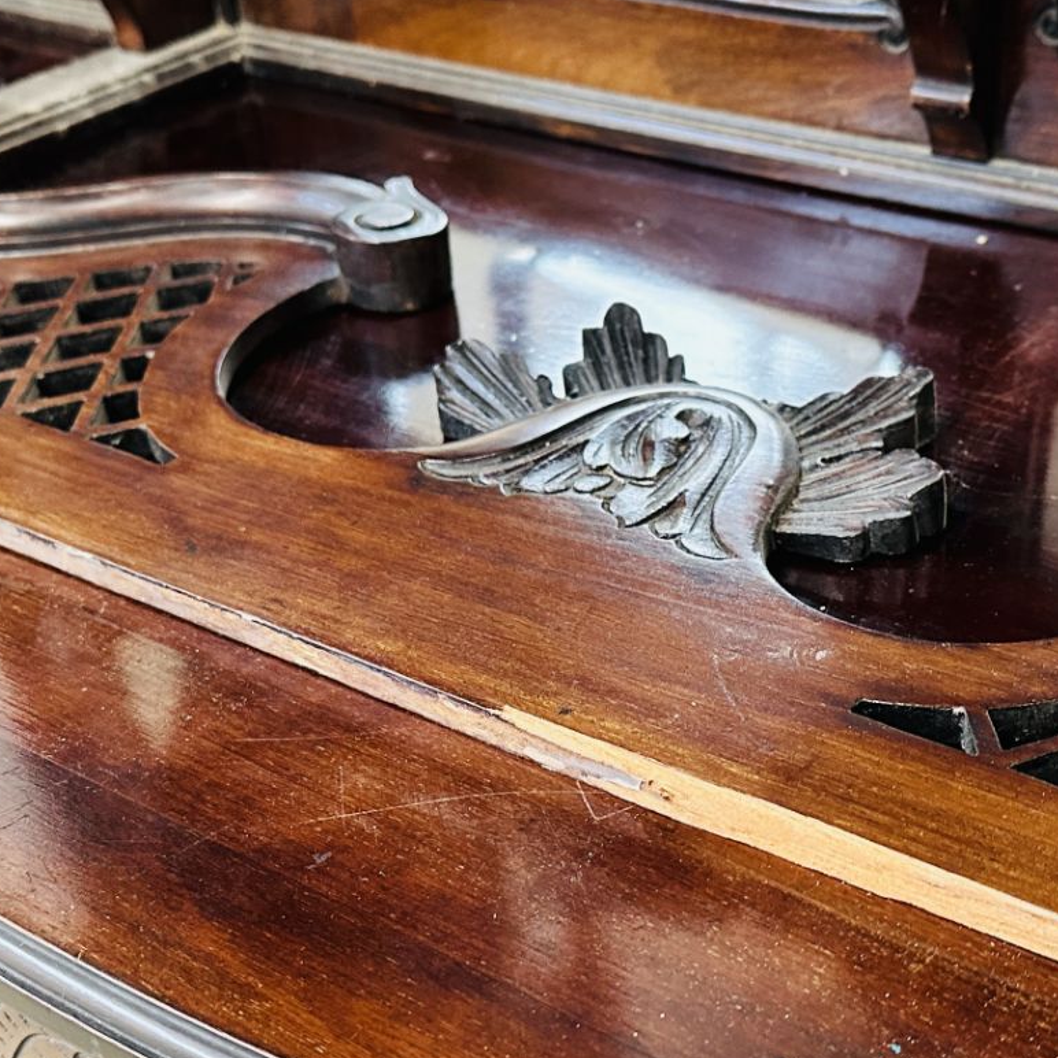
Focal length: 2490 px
1. From where the camera sits, does point (577, 810) lie nearer than the carved floral ornament at (696, 451)?
Yes
2. What's the distance from my viewpoint to point (130, 547) in cm? Just the number.
78.5
3. Point (979, 743) — depth in cm? Just the number.
68.0
4. What's the camera depth reading for point (746, 868) in cm? Just the number.
65.6
